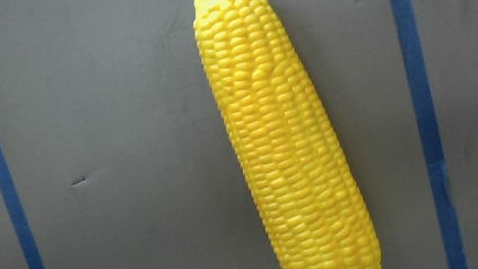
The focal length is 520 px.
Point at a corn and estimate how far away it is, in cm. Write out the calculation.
Location: (306, 194)
Edges: (228, 136), (319, 100)
Size in the image = sqrt((319 - 228)**2 + (136 - 100)**2) = 98 px
Real size ~ 4.6 cm
Distance from the camera = focal length * real size / size in the image = 520 * 4.6 / 98 = 24.4 cm
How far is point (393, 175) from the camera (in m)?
0.27
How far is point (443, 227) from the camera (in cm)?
27.6
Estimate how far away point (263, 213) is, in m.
0.25
